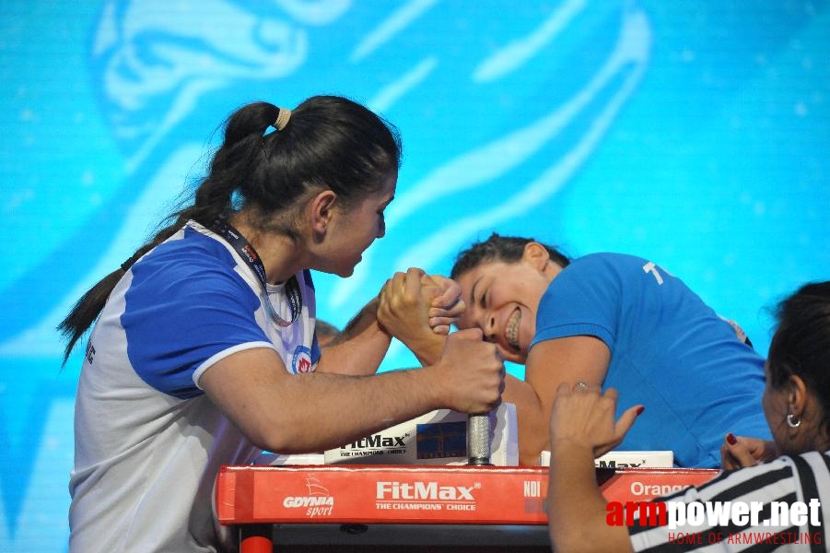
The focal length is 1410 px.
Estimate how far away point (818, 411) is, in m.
1.768
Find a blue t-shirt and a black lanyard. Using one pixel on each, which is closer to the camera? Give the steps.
Blue t-shirt: pixel (660, 355), depth ≈ 224.5 cm
Black lanyard: pixel (260, 271), depth ≈ 203.6 cm
Compare the depths: 203.6 < 224.5
Closer to the camera: black lanyard
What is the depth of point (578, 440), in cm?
172.3
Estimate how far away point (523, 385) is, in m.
2.119
